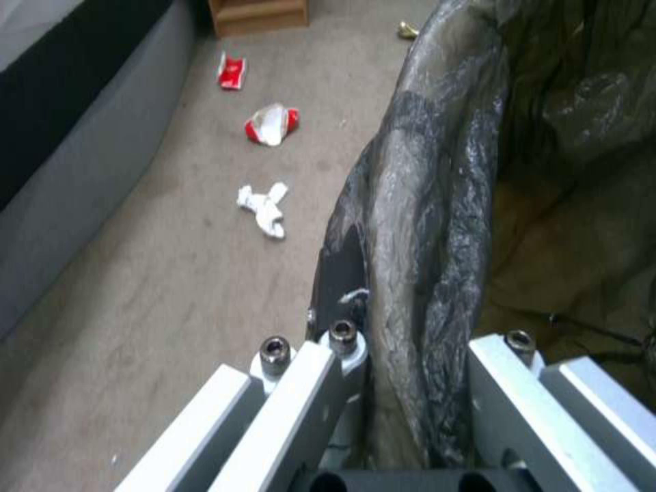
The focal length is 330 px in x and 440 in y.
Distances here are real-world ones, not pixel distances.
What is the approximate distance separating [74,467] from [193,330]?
22.8 cm

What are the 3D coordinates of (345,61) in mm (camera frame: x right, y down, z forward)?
(68, -501, 1183)

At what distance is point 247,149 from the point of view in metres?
0.951

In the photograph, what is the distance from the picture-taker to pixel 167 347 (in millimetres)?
620

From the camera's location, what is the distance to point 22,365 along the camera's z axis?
2.024 feet

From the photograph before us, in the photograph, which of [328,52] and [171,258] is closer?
[171,258]

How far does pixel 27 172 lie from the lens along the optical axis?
0.629 m

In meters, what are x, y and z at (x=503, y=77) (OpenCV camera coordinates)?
(0.081, -0.059, 0.151)

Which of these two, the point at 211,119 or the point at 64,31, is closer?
the point at 64,31

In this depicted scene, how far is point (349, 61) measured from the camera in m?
1.180

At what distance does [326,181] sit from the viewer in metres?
0.844

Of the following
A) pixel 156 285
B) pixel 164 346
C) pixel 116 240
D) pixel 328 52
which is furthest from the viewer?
pixel 328 52

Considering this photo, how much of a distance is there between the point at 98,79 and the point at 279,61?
0.623m

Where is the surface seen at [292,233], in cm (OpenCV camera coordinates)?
(-7.5, -2.9, 75.5)

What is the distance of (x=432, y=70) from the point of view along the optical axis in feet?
0.443

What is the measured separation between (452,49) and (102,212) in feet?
2.970

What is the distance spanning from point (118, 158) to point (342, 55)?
0.778 metres

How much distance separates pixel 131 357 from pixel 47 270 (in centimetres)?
27.1

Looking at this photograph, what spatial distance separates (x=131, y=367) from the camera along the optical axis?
60.1 cm

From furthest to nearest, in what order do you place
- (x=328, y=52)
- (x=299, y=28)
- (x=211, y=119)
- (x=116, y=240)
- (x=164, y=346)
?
(x=299, y=28)
(x=328, y=52)
(x=211, y=119)
(x=116, y=240)
(x=164, y=346)

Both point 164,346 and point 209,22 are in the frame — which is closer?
point 164,346

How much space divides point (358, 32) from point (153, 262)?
39.72 inches

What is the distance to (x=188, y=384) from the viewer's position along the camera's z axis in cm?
57.7
